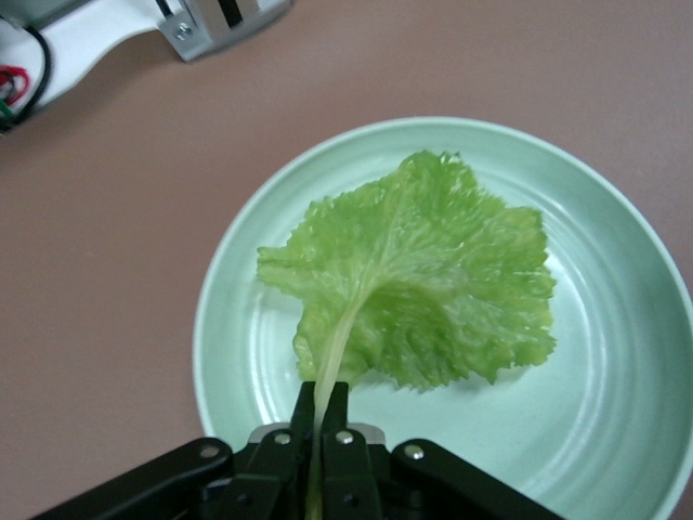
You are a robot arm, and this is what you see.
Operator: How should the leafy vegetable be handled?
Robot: Grip it lightly by the thick stem so the delicate leaf doesn't tear or bruise.
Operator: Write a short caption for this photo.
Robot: A black gripper holds a lettuce leaf by its stem over a pale green plate.
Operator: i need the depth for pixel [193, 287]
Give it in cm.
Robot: ~21 cm
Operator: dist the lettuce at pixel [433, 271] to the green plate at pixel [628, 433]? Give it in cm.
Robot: ~10 cm
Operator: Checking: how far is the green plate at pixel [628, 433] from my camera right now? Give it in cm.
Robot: ~16 cm
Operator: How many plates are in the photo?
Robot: One plate
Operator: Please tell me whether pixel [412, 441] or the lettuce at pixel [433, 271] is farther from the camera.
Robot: the lettuce at pixel [433, 271]
